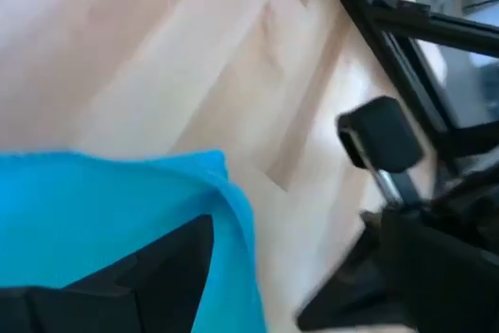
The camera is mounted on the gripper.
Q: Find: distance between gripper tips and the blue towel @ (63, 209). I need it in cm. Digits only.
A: 10.2
